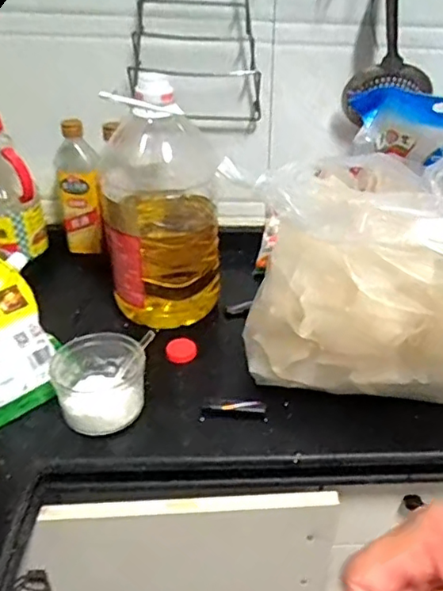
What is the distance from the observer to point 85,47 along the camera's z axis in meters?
0.869

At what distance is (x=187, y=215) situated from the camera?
83.5 cm

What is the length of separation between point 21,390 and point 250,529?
0.321 m

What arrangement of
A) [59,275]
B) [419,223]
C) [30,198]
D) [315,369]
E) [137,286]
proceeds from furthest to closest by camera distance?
[59,275], [30,198], [137,286], [315,369], [419,223]

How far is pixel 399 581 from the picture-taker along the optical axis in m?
0.264

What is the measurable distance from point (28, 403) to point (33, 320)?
3.94 inches

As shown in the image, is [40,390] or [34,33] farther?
[34,33]

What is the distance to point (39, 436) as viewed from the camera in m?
0.683

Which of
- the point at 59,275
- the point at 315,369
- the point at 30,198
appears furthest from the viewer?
the point at 59,275

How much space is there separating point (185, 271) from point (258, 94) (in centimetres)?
29.9

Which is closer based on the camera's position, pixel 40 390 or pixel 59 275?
pixel 40 390

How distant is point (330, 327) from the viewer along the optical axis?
63.4cm

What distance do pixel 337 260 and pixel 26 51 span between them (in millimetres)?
588

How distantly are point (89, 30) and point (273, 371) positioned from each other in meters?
0.565

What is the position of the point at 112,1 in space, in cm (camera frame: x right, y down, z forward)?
(-15.3, -41.6, 82.1)

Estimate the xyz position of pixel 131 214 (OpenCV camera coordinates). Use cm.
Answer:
(-11.5, -10.6, 76.0)

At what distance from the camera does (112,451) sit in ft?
2.280

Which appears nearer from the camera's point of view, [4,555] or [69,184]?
[4,555]

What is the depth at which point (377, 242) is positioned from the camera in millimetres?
581

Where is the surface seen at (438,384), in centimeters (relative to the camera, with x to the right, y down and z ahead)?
(25.3, 10.4, 65.2)

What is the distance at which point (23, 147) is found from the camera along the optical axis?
3.118 feet

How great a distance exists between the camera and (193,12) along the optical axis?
2.713 feet

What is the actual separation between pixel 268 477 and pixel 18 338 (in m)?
0.342
